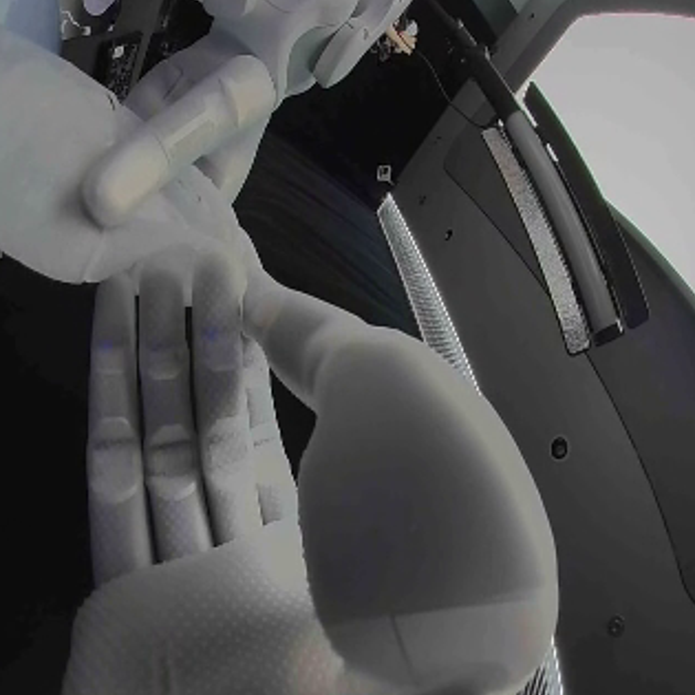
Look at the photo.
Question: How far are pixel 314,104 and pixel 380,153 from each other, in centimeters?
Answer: 71.7 centimeters

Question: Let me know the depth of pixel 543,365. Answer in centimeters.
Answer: 129.8 centimeters

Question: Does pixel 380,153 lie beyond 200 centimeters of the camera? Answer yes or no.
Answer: yes

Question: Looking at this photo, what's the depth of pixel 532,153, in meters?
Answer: 0.433 meters

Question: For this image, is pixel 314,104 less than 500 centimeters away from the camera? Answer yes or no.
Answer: yes

